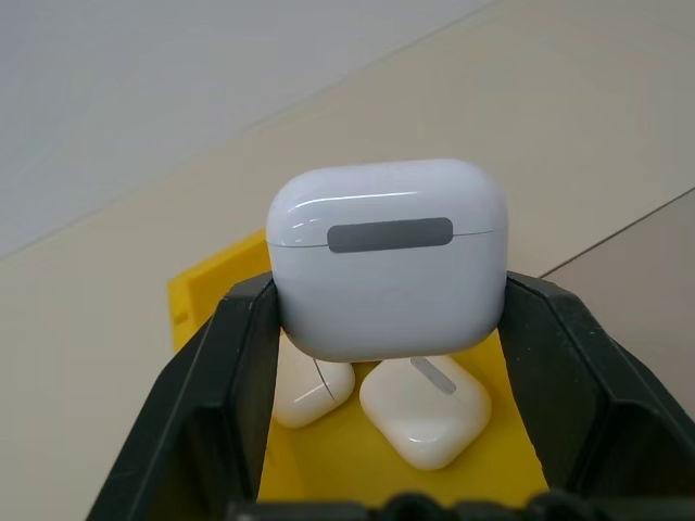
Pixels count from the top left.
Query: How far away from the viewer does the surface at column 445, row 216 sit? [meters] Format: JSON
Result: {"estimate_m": 0.083}
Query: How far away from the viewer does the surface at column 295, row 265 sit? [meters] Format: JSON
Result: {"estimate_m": 0.086}
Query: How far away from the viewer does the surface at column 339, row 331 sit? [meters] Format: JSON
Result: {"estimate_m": 0.089}
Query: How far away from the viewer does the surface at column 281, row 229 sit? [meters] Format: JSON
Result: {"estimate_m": 0.085}
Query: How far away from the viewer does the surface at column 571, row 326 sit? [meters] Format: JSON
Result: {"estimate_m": 0.069}
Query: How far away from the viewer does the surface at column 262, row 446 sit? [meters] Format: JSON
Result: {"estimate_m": 0.074}
